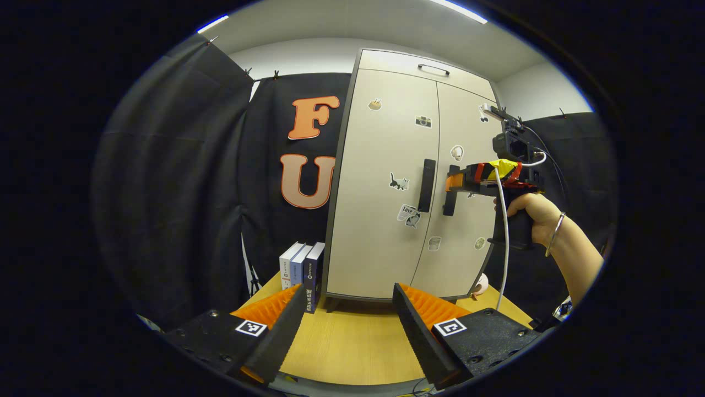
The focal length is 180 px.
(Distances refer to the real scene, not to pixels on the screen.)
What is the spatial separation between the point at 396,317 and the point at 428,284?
0.225 metres

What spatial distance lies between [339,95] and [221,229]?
43.28 inches

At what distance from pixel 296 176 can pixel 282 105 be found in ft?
1.721

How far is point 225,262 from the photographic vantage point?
786 mm

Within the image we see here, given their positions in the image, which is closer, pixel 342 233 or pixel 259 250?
pixel 342 233

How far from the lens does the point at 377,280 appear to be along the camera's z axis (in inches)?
19.28

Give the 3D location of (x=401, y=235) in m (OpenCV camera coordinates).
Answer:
(0.140, 0.110, 0.468)

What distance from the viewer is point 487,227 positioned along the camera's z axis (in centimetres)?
44.5

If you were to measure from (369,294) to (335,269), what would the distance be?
6.17 inches

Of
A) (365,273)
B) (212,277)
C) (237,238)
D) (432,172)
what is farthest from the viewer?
(237,238)

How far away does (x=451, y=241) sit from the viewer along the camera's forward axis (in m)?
0.461

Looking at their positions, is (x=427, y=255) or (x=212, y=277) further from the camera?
(x=212, y=277)

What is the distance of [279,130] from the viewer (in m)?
0.896

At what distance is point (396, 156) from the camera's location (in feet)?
1.464

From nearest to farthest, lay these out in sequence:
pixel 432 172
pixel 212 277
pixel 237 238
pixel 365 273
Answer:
pixel 432 172 → pixel 365 273 → pixel 212 277 → pixel 237 238

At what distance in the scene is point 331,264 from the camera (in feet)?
1.600

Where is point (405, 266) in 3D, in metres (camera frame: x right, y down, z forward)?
(0.163, 0.224, 0.480)

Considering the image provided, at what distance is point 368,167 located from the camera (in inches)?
17.76

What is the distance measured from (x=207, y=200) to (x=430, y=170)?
0.966m

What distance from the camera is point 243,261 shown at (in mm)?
940

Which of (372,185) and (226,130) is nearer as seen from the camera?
(372,185)

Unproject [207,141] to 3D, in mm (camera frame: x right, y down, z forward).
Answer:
(-690, -318, 587)

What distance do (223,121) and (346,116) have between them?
0.730 metres
